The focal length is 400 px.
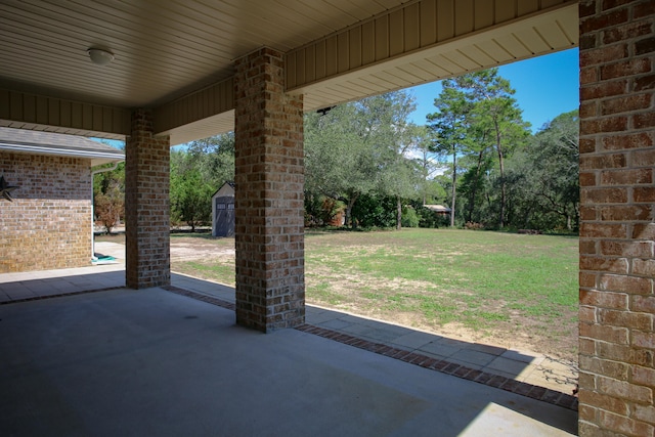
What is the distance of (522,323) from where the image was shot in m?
4.60

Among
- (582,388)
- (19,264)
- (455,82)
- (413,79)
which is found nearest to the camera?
(582,388)

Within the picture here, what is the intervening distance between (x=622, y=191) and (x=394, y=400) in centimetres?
175

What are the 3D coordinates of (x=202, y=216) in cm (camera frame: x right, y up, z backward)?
(-738, 12, -2361)

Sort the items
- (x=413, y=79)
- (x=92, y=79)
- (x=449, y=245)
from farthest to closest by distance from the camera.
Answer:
1. (x=449, y=245)
2. (x=92, y=79)
3. (x=413, y=79)

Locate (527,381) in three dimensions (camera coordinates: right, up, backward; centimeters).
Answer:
(143, -116, -287)

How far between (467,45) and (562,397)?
250 cm

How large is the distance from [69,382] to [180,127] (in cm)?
383

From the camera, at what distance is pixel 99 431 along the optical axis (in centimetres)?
222

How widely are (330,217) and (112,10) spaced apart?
75.0 ft

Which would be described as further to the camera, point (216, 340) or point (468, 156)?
point (468, 156)

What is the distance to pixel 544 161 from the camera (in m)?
21.7

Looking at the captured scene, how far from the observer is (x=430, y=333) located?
4.07 metres

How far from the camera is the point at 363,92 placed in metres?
4.37

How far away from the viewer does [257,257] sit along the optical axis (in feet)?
13.3

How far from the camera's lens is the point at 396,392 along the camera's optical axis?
2.67 m

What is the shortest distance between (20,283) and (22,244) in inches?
75.3

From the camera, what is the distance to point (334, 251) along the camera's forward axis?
12734mm

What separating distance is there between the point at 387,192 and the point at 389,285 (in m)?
13.6

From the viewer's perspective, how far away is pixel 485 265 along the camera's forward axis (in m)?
9.14

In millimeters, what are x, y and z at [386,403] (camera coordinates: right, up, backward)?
(369, -1163, -2520)

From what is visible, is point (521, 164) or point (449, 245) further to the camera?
point (521, 164)
